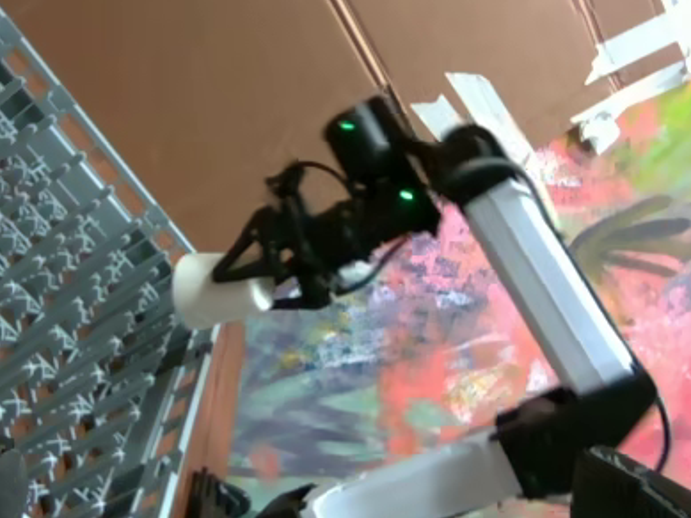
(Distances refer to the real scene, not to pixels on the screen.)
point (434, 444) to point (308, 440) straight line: 26.4cm
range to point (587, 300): 48.4cm
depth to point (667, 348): 115.0cm
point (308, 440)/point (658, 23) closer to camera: point (658, 23)
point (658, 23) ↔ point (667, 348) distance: 60.4cm
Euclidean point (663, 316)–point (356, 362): 57.8cm
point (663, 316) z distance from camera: 111.5cm
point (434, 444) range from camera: 122.3cm
